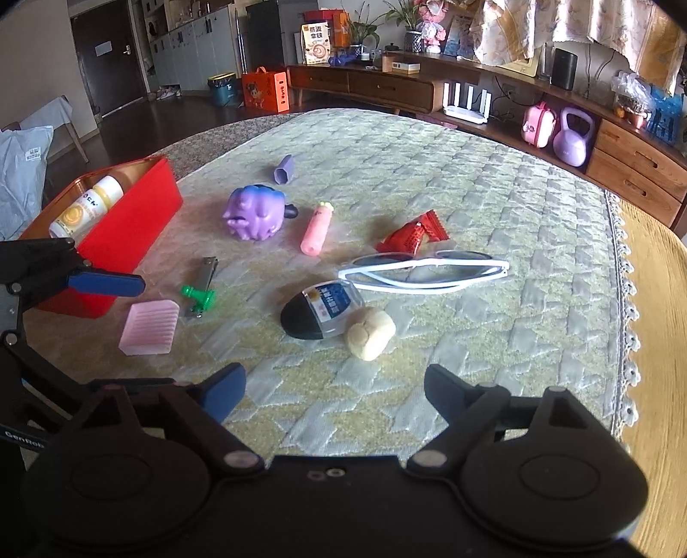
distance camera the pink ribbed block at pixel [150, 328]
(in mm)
Close to 211 mm.
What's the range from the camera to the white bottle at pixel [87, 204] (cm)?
About 28.4 cm.
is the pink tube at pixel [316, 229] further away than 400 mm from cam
nope
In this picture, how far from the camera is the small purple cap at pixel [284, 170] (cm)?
Roughly 33.2 cm from the viewpoint.
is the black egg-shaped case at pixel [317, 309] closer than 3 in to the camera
nope
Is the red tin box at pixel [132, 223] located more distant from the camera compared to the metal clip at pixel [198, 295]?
yep
